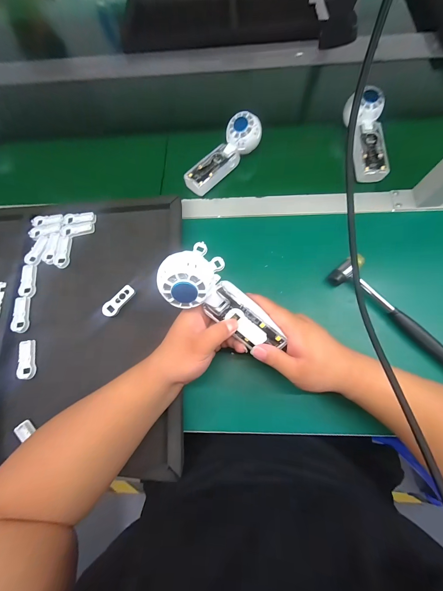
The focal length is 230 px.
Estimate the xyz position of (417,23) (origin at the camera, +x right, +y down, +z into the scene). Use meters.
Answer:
(0.491, -0.681, 0.586)

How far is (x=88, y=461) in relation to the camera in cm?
25.4

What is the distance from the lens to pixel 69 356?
35.2cm

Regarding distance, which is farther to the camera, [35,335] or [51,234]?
[51,234]

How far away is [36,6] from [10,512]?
1813mm

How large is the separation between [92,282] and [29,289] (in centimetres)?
10.2

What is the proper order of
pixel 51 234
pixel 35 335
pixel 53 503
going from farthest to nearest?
1. pixel 51 234
2. pixel 35 335
3. pixel 53 503

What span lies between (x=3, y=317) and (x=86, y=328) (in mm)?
133

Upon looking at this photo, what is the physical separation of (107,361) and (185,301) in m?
0.18

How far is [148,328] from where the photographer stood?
38.1 centimetres

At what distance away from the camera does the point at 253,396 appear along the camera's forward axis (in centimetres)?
38.6

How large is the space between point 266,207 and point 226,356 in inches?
10.82

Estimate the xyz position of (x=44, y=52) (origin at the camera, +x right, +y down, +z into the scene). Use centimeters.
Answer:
(-88.8, -122.5, 116.8)

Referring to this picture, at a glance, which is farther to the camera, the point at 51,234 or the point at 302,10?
the point at 302,10

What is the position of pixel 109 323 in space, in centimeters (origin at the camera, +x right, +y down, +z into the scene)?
(-17.2, 4.3, 35.7)

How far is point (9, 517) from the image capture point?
23.0cm

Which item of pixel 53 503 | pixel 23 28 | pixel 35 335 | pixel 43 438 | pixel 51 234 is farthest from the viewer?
pixel 23 28

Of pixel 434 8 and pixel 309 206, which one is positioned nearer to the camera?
pixel 309 206

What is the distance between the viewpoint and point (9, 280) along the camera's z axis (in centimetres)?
38.2

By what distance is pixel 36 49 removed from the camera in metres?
1.15

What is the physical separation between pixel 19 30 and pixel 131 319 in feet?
5.39

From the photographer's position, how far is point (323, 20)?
55.0 centimetres

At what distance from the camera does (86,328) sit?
1.182 feet
